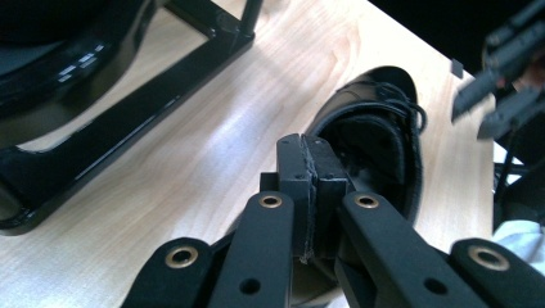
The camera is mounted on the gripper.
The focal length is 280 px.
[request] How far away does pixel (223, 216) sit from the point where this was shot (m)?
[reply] 0.202
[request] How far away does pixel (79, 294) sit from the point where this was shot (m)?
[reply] 0.152
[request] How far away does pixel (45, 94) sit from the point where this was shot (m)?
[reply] 0.095
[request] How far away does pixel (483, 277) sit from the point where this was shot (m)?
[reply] 0.052
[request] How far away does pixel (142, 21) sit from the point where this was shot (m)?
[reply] 0.128
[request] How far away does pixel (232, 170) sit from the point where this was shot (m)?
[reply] 0.223
